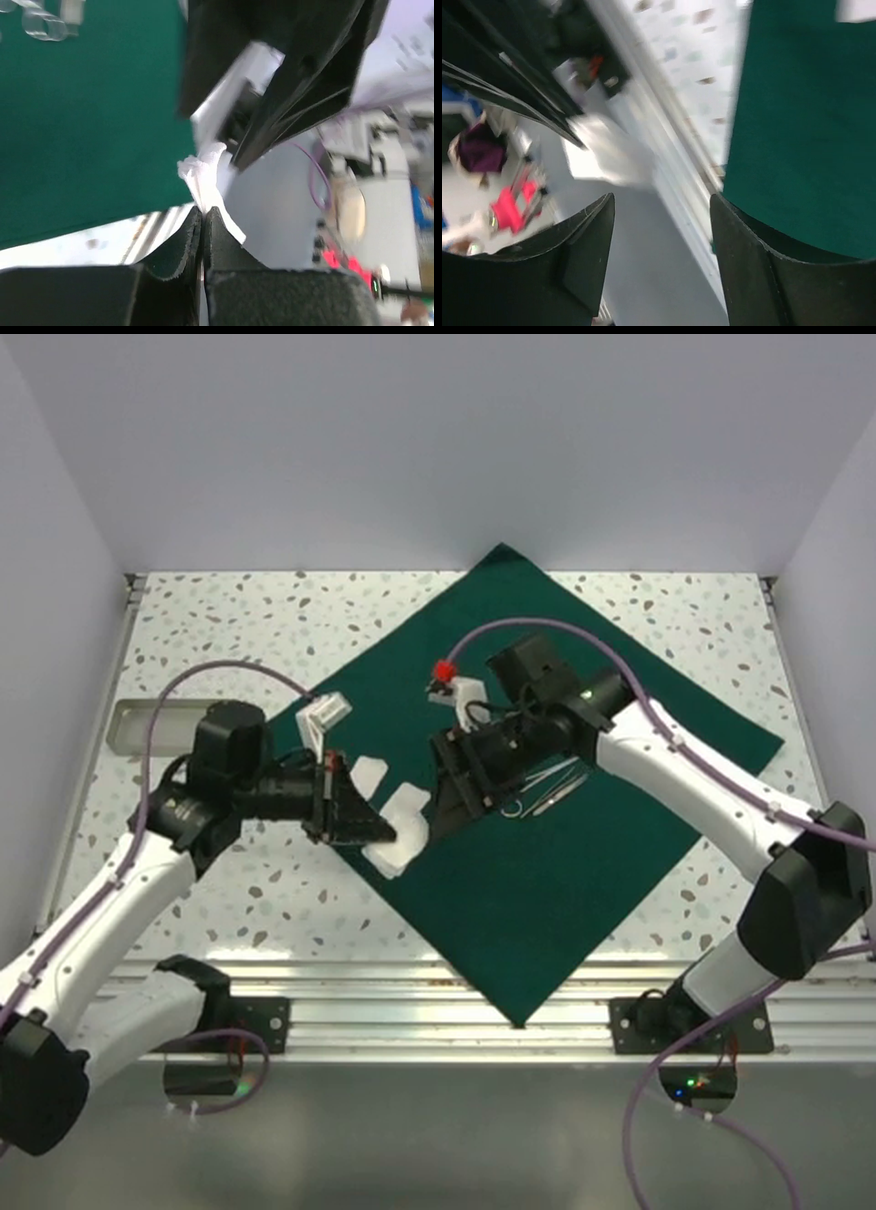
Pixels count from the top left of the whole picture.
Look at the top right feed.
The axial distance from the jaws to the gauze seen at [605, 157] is 0.3 inches.
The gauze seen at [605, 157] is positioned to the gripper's left.
